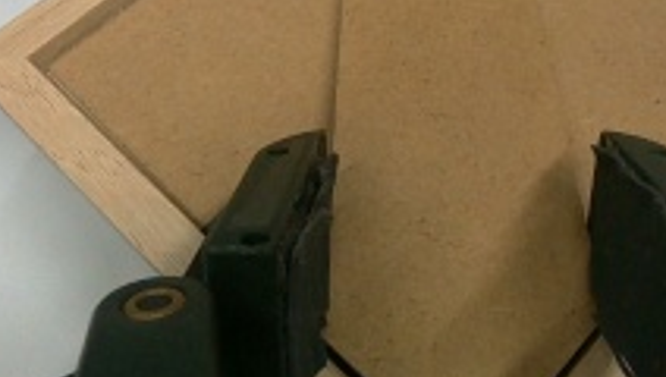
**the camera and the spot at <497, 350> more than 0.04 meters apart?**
Yes.

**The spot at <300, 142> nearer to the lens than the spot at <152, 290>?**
No.

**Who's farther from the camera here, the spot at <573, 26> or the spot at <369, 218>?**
spot at <573, 26>

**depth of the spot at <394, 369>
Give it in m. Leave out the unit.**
0.097

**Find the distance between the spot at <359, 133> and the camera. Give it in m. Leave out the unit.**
0.104

